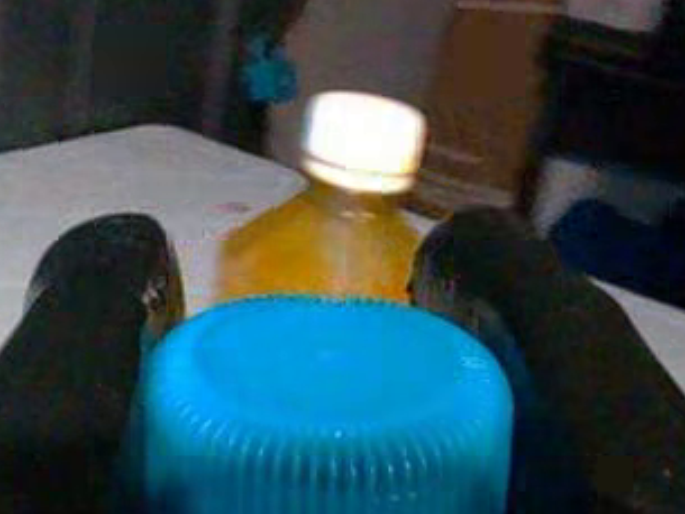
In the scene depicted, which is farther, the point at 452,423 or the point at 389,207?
the point at 389,207

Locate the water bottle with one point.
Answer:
(326, 499)

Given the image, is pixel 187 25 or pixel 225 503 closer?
pixel 225 503

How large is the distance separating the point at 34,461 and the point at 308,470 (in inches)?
0.74

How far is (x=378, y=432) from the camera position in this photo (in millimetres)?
66

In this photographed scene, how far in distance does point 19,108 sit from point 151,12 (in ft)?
0.63

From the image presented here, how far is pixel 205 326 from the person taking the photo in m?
0.08

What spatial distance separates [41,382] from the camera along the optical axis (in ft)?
0.22

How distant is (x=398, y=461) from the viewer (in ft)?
0.22

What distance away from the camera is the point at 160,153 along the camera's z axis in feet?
2.69

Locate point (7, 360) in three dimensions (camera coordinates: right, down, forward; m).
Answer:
(-0.026, 0.008, 0.069)

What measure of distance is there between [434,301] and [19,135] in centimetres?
72.2

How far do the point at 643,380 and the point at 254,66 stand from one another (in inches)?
38.21

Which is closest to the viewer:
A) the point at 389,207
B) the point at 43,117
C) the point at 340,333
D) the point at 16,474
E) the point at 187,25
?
the point at 16,474

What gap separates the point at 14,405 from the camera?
2.51 inches

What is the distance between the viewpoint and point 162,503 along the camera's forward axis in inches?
2.73

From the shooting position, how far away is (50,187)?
27.20 inches

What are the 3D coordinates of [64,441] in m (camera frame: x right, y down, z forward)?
(-0.019, 0.013, 0.061)
